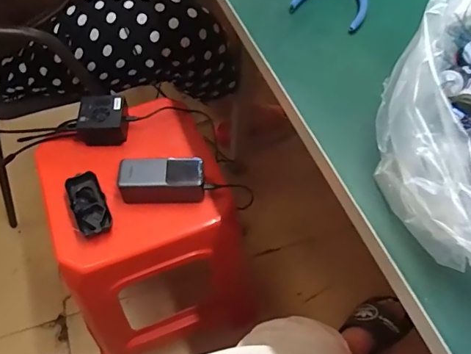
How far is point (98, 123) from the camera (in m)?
0.686
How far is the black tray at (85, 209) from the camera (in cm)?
62.9
